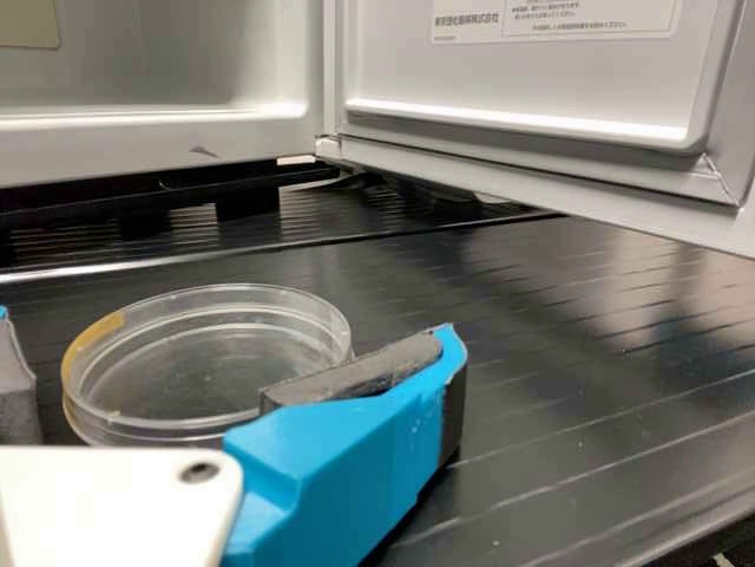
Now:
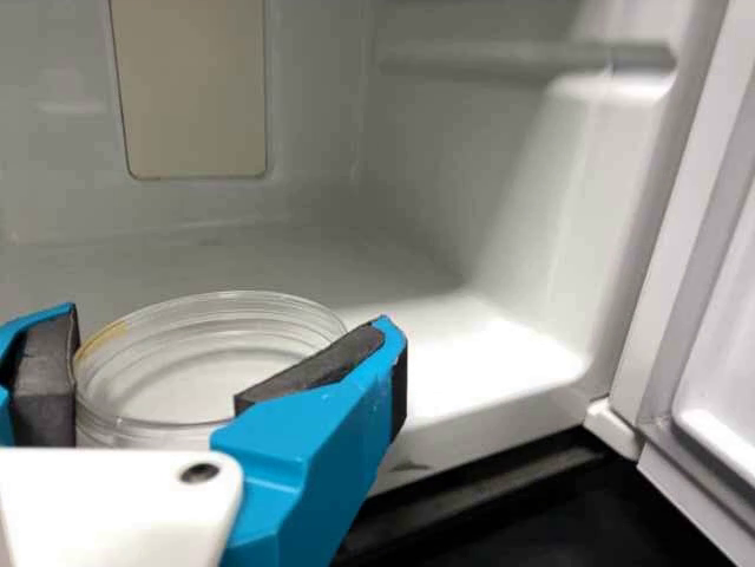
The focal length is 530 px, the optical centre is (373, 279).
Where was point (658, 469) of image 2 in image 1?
[352, 149]
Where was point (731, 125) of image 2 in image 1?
out of view
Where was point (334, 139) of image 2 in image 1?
[117, 17]
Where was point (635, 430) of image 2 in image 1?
[338, 139]
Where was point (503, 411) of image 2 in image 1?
[256, 126]
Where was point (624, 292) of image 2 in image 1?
[315, 50]
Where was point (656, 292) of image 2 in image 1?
[329, 43]
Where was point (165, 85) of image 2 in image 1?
out of view
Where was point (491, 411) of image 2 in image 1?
[248, 124]
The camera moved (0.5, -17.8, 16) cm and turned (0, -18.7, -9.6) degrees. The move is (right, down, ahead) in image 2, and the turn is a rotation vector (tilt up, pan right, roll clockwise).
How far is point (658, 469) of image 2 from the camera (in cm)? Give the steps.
Match in image 1: (352, 149)
Lens distortion: small
With the camera's turn undone = (352, 149) rotated by (0, 18.7, 9.6) degrees = (552, 156)
Shift in y = 156 − 469 = -313 px
Pixels from centre = 156 − 279 = -123 px
Depth = (focal length × move down − pixels from centre × move ahead) ÷ shift = (530 × (-17.8) − (-123) × 16) ÷ (-313) = (-9434 − (-1968)) ÷ (-313) = -7466 ÷ (-313) = 23.9 cm
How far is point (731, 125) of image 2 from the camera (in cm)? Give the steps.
Match in image 1: out of view, so can't triangulate
Estimated depth ≈ 19.0 cm
